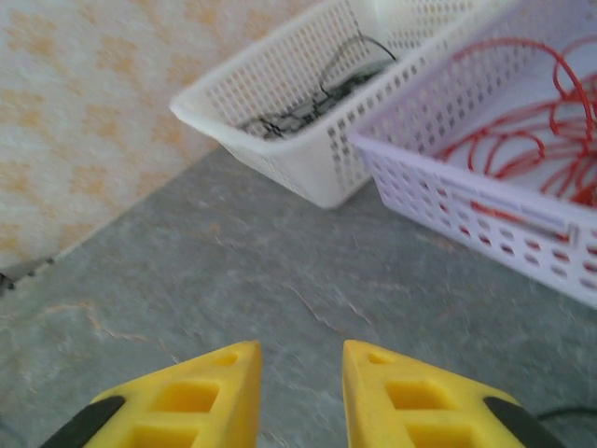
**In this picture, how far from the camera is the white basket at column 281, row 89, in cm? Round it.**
49cm or so.

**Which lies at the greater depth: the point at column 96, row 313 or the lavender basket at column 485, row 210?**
The point at column 96, row 313, by depth.

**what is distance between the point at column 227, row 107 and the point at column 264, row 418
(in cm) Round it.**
That's roughly 36cm.

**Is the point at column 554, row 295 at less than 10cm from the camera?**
No.

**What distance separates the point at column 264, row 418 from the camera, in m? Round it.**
It's 0.23m away.

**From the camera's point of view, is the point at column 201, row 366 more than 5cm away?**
Yes.

